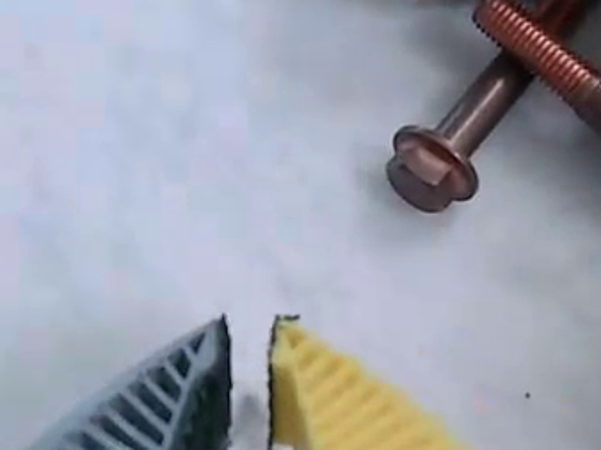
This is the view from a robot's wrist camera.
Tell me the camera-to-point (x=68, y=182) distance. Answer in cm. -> I'd say 18.3 cm.
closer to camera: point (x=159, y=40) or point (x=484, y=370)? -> Going with point (x=484, y=370).
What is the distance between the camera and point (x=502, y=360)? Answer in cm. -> It's 16.3 cm away.
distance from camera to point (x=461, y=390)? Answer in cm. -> Roughly 16.1 cm.
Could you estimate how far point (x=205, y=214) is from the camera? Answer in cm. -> I'd say 17.8 cm.
